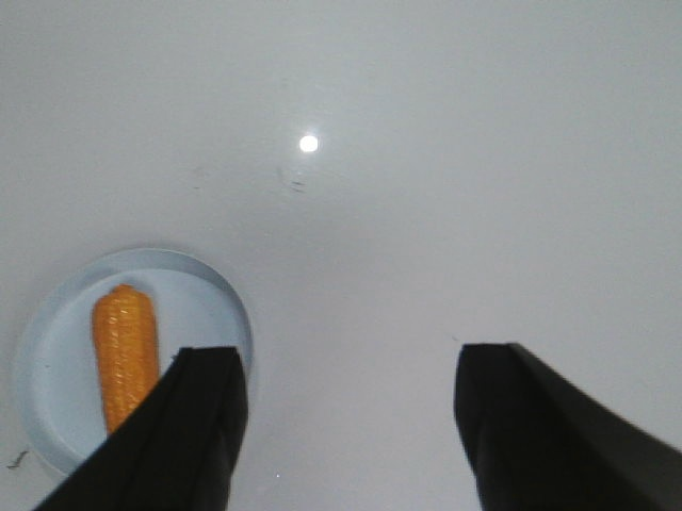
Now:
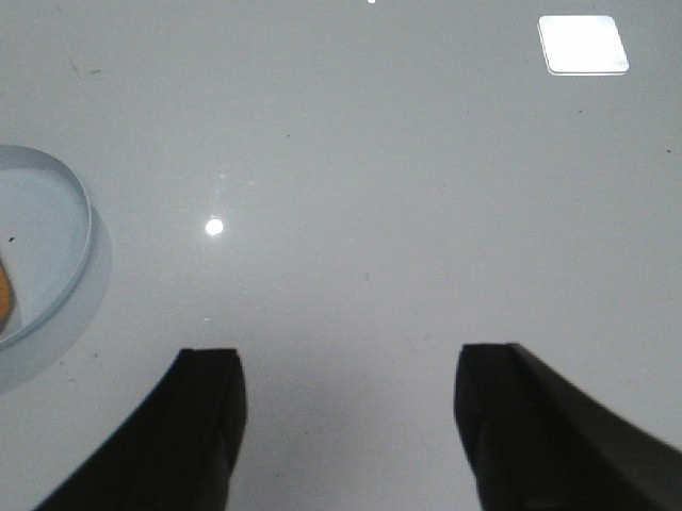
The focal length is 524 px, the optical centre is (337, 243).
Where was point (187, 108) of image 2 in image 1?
[370, 272]
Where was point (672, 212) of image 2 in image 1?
out of view
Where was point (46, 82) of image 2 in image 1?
[246, 185]
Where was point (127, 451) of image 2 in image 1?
on the gripper
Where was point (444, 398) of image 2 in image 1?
out of view
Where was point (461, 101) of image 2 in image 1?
[645, 377]
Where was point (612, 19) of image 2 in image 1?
out of view
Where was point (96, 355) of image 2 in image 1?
out of view
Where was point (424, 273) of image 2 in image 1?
out of view
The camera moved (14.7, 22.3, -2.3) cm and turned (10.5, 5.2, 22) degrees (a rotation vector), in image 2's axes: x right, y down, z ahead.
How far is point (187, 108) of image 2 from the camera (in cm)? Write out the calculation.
In image 1: (370, 272)
Lens distortion: small
Without the rotation = (370, 272) rotated by (-10.5, -5.2, -22) degrees = (351, 362)
Disparity in y = 362 - 108 = 254 px
Pixels from centre = 362 - 243 = 119 px
Depth = (focal length * move down - pixels from centre * move ahead) / disparity = (524 * 22.3 - 119 * (-2.3)) / 254 = (11685.2 - (-273.7)) / 254 = 11958.9 / 254 = 47.1 cm
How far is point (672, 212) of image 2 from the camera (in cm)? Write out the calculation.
In image 1: out of view, so can't triangulate
Depth ≈ 41.6 cm
